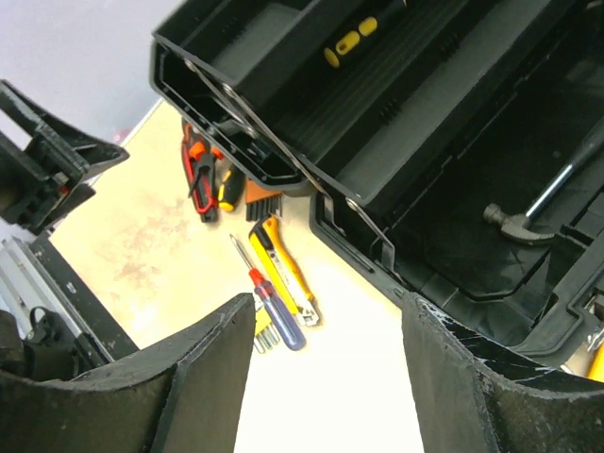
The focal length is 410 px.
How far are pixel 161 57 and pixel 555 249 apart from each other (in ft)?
1.271

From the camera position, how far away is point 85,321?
0.557 m

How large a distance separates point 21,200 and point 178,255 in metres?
0.191

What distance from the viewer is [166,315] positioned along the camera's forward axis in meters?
0.502

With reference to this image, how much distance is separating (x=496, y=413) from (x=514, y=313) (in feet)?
1.031

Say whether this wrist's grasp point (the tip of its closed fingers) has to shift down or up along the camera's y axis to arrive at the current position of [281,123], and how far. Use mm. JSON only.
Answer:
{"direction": "up", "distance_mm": 118}

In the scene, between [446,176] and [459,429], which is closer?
[459,429]

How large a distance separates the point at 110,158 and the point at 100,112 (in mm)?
328

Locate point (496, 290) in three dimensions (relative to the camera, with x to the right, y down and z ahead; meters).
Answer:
(0.171, 0.056, 0.347)

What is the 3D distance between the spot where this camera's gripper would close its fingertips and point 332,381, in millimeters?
268

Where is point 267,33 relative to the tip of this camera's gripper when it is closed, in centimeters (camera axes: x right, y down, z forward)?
(-3.5, -17.5, 16.7)

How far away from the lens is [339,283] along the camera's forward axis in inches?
16.71

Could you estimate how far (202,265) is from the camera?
509 mm

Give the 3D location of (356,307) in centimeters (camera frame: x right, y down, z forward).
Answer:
(5.5, 8.1, 40.7)

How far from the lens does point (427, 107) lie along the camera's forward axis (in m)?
0.292

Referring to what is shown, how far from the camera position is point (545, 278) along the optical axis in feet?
1.097

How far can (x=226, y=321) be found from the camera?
0.359ft

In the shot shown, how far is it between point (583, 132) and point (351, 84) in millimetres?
234

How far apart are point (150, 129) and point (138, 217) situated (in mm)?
158

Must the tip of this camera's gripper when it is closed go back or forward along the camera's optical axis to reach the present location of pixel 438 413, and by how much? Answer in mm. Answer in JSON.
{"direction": "back", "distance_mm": 54}

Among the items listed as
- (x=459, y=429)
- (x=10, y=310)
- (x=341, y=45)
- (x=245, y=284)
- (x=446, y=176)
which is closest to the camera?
(x=459, y=429)

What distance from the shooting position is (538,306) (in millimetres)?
326

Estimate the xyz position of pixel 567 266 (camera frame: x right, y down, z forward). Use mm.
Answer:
(186, 28, 272)

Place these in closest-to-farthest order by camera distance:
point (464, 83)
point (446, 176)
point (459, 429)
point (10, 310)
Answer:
point (459, 429)
point (464, 83)
point (446, 176)
point (10, 310)

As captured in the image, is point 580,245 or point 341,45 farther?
point 341,45

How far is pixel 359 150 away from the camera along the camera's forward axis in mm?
305

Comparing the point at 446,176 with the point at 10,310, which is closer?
the point at 446,176
